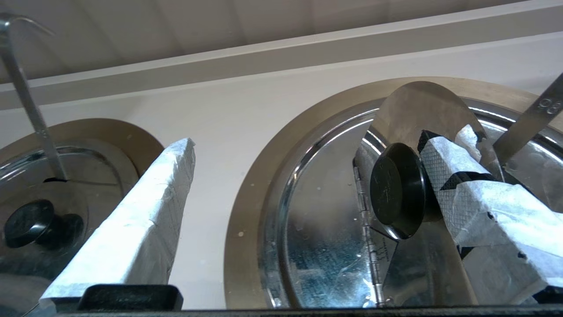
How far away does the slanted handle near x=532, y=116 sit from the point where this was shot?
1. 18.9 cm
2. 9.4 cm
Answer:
1.
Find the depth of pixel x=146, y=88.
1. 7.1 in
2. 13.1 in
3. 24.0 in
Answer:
2.
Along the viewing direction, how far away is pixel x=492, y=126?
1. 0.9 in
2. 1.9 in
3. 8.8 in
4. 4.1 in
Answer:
3.
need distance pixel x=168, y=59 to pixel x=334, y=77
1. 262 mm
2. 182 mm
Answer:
2.
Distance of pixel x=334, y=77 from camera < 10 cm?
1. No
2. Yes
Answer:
1.
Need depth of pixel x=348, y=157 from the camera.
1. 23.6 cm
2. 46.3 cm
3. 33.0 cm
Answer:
1.
